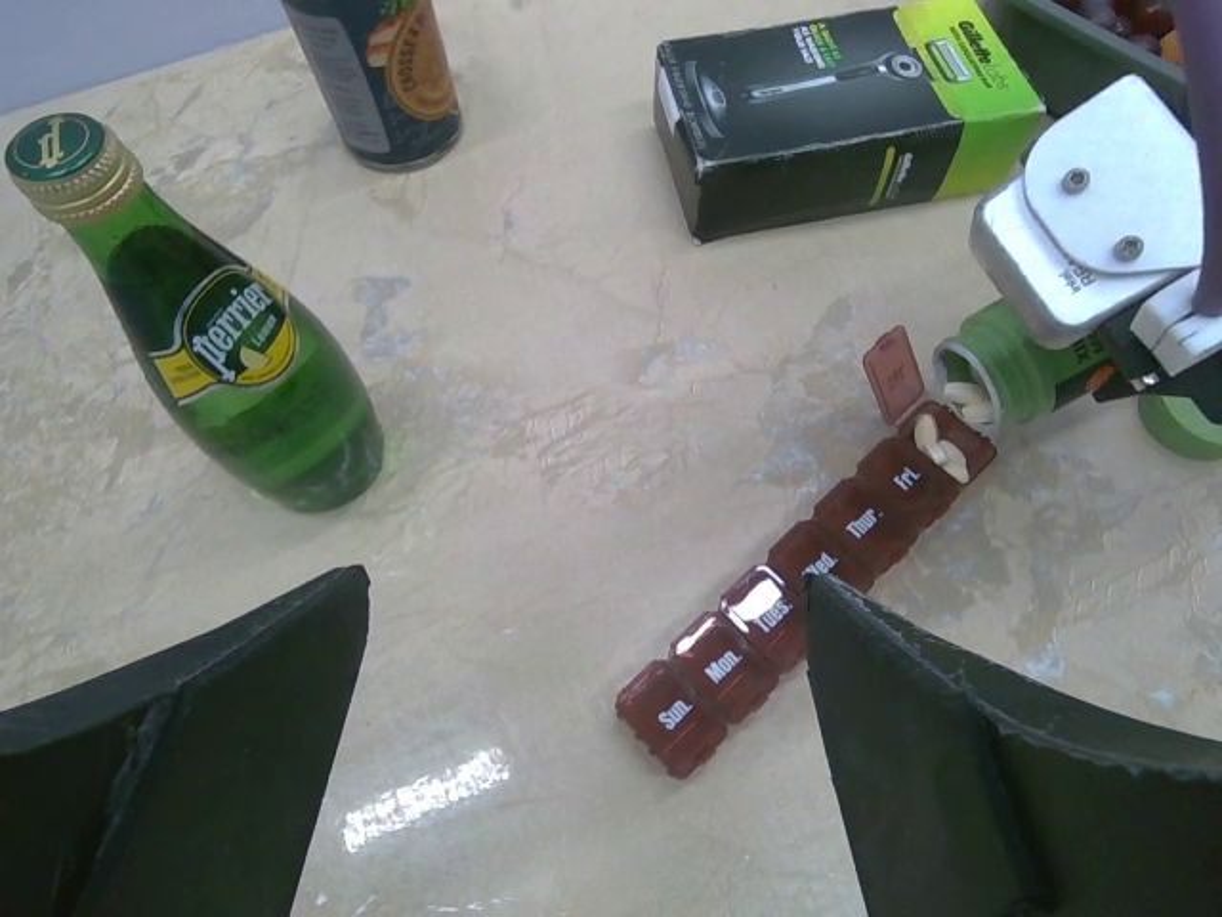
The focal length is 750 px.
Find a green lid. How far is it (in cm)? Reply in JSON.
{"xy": [52, 148], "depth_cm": 19.3}
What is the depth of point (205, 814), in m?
0.089
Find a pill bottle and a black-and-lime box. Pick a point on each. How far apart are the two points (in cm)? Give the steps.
Pill bottle: pixel (1028, 381), depth ≈ 27.4 cm
Black-and-lime box: pixel (860, 113), depth ≈ 37.5 cm
Offset in the image plane ≈ 15.0 cm
Depth offset = 37.5 − 27.4 = 10.1 cm
Straight-line distance = √(offset in the image plane² + depth offset²) = √(15.0² + 10.1²) = 18.1 cm
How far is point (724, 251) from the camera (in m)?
0.407
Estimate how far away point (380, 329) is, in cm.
39.2
